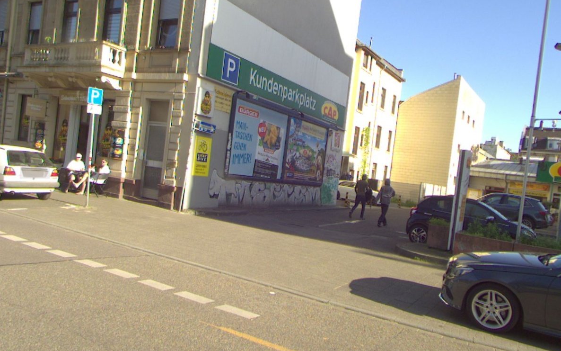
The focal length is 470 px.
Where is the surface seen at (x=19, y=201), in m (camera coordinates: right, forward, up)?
(-7.24, 12.96, -0.69)

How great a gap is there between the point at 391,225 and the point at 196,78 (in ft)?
30.2

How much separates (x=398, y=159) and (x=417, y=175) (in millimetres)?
2578

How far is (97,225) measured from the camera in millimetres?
10802

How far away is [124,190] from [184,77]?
14.0 ft

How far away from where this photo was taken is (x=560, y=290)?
19.0ft

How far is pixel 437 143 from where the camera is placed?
45291 millimetres

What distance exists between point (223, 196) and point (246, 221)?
1.98 m

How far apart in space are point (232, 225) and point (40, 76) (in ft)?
33.5

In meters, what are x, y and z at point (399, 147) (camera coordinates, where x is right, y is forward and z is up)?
(12.10, 47.34, 2.70)

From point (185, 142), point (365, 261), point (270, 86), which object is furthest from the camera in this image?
point (270, 86)

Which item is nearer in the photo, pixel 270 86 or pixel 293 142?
pixel 270 86

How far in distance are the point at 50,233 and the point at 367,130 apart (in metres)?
32.6

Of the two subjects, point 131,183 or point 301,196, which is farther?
point 301,196

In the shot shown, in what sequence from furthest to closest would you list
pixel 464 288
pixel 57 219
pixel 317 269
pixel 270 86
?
pixel 270 86 → pixel 57 219 → pixel 317 269 → pixel 464 288

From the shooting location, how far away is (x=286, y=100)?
62.5ft

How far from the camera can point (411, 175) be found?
46.5 meters

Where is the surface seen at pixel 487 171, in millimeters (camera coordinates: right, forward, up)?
(22364, 50311, 404)

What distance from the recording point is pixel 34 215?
437 inches

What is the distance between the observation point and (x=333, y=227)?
16.0 meters

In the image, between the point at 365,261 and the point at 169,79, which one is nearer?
the point at 365,261

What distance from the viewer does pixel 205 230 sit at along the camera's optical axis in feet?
38.1

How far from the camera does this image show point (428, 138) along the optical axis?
45.8 meters
